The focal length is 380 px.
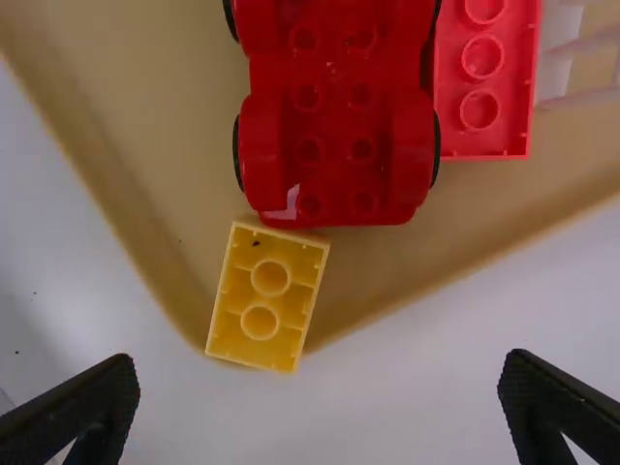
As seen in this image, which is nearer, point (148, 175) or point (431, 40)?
point (431, 40)

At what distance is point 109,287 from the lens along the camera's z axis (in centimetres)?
15.4

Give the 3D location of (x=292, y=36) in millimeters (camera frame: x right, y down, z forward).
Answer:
(-8, -57, 108)

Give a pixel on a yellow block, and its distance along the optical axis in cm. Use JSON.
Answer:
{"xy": [262, 297], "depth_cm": 13.0}

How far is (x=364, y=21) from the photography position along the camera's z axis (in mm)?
107

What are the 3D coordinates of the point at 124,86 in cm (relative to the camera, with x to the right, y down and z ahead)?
(-7.1, -5.5, 13.7)

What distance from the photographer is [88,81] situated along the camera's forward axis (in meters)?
0.14

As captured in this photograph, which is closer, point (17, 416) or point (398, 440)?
point (17, 416)

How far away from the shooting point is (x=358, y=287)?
0.481ft

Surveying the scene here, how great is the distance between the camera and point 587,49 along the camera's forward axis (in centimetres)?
12.3

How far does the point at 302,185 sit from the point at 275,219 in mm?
15

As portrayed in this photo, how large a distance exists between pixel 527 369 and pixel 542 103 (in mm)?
95

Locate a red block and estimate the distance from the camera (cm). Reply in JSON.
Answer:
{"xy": [482, 87], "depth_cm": 11.5}

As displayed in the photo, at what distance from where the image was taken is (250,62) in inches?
4.40

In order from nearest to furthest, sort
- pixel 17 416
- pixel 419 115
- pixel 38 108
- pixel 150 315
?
pixel 17 416
pixel 419 115
pixel 38 108
pixel 150 315

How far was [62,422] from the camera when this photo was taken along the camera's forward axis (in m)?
0.07

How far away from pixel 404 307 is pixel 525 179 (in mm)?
65

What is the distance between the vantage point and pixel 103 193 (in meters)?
0.14

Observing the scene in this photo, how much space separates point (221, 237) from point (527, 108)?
113 millimetres
